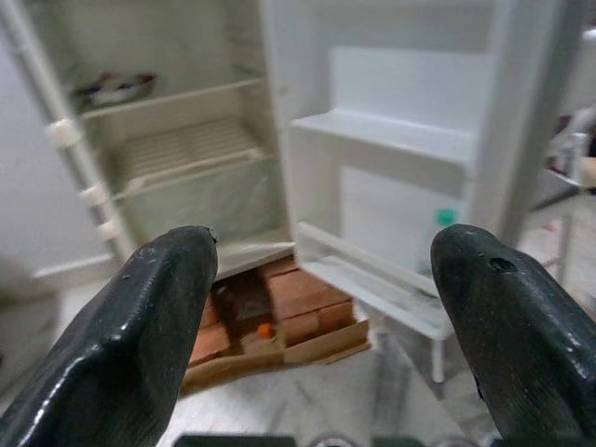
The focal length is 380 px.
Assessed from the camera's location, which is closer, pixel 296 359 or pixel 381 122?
pixel 381 122

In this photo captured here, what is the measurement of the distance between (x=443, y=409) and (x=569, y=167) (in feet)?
2.156

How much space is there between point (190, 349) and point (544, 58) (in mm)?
508

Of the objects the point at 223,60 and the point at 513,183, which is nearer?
the point at 513,183

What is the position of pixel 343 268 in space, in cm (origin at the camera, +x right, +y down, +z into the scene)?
(8.9, 9.6, 79.2)

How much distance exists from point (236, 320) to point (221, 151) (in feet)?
1.589

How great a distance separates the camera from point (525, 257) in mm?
76

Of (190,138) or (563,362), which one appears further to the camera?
(190,138)

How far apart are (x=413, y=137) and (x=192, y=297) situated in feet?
1.700

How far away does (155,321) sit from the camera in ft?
0.213

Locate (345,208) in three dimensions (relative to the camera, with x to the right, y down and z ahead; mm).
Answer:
(95, -30, 794)

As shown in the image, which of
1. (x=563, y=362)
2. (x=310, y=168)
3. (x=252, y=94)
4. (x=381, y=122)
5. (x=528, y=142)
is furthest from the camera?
(x=252, y=94)

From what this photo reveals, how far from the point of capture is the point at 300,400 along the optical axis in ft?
2.957

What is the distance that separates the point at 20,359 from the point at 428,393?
1083mm

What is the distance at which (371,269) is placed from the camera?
2.435 ft

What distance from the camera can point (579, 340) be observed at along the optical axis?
58 mm

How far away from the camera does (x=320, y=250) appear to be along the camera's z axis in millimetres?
812

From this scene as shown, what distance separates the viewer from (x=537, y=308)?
6.4 centimetres

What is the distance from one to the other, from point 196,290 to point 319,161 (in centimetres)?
66.3

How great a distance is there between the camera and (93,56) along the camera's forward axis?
2.845 feet

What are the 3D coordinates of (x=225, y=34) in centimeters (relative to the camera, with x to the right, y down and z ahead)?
(-18.8, -47.4, 95.2)

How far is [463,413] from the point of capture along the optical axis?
85.6 centimetres

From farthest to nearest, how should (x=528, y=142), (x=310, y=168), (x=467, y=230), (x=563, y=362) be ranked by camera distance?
(x=310, y=168) > (x=528, y=142) > (x=467, y=230) > (x=563, y=362)
